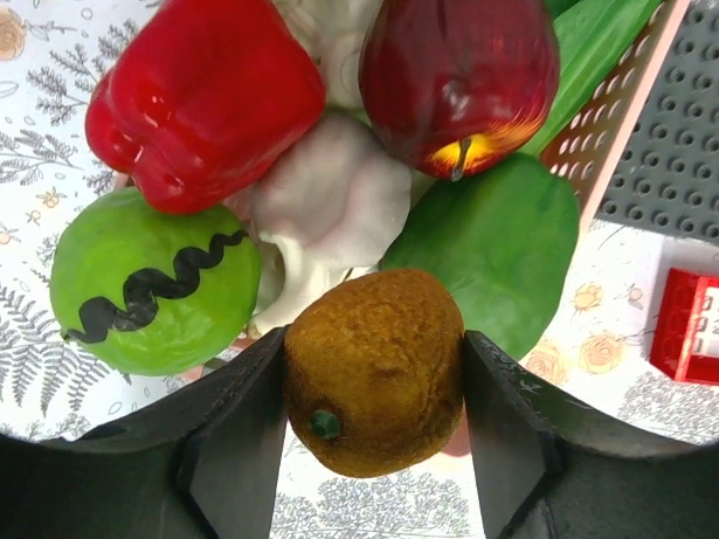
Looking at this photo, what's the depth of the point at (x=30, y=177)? 326 millimetres
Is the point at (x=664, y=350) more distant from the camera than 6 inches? Yes
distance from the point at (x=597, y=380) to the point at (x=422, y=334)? 244 millimetres
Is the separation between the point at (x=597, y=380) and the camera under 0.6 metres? Yes
